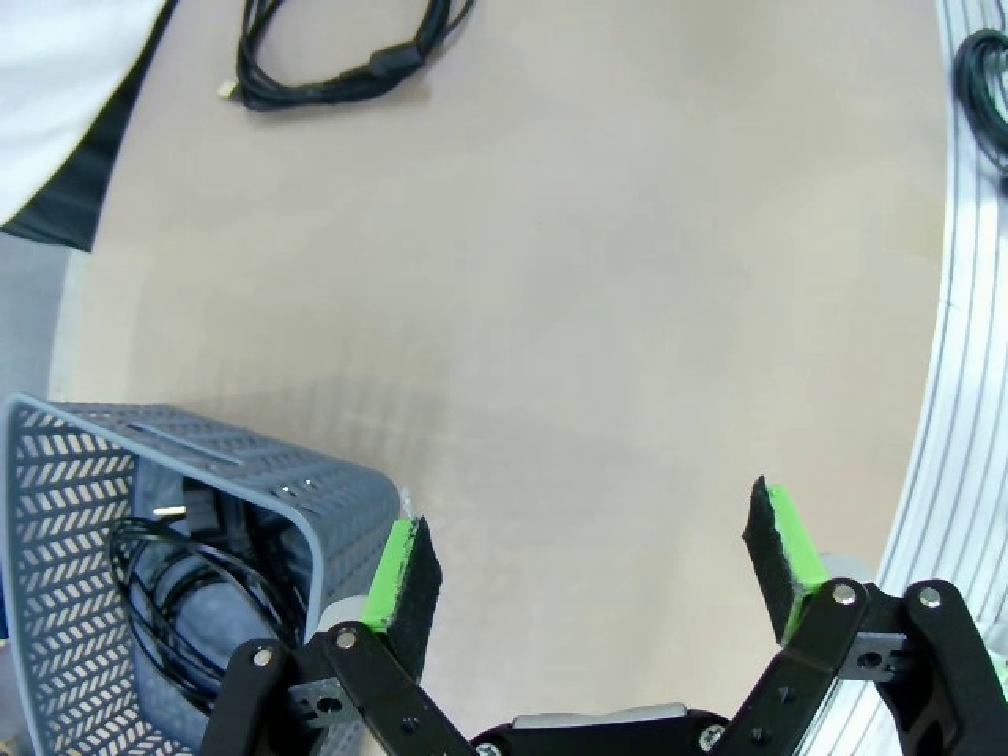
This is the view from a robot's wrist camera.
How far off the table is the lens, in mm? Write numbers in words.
three hundred sixteen millimetres
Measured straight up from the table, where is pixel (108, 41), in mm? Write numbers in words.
forty-three millimetres
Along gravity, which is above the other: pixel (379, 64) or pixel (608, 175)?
pixel (379, 64)
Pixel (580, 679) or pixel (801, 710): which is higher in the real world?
pixel (801, 710)
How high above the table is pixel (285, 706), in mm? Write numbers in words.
two hundred thirty-nine millimetres
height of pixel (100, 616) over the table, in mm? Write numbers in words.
forty-two millimetres
